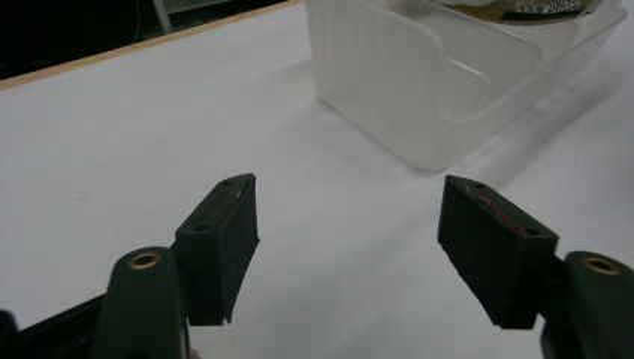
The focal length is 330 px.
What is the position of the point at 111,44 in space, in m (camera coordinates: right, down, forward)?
(-0.909, -0.599, 1.421)

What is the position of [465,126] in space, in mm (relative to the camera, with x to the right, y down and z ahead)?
(83, -30, 180)

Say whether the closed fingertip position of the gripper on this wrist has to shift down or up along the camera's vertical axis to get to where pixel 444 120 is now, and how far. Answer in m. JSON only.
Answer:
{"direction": "up", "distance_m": 0.040}

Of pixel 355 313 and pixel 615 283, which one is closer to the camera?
pixel 615 283

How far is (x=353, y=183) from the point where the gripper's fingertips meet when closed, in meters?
0.10

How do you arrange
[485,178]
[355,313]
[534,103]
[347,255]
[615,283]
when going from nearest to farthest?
[615,283] → [355,313] → [347,255] → [485,178] → [534,103]

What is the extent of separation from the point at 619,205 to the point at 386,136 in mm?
146

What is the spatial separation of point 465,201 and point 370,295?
9.3cm

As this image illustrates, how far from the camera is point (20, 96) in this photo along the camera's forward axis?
28.0 centimetres

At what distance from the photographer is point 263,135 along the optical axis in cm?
24.4

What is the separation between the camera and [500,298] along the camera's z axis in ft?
0.24

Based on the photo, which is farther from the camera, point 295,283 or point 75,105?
point 75,105

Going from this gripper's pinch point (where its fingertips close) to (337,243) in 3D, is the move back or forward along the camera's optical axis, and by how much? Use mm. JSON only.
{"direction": "forward", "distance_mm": 69}

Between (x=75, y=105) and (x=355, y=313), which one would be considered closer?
(x=355, y=313)

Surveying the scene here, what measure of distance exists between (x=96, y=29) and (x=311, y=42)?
4.750ft

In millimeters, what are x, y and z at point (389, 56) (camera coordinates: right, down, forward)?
(40, -69, 181)

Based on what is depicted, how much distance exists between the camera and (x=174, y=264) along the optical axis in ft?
0.22

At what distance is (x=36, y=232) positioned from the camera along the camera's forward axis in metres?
0.19

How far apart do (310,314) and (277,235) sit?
0.160 feet

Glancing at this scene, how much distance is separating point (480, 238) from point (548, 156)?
18.8cm

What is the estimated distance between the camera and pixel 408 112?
193mm

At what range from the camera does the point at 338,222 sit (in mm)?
191

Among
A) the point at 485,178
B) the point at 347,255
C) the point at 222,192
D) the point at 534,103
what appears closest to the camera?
the point at 222,192

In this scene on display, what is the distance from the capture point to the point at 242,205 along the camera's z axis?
0.09 m

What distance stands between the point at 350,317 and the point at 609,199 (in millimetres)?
178

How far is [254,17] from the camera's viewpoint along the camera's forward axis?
382 mm

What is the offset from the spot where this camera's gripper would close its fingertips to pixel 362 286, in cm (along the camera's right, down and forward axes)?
(1.4, 4.7, 5.2)
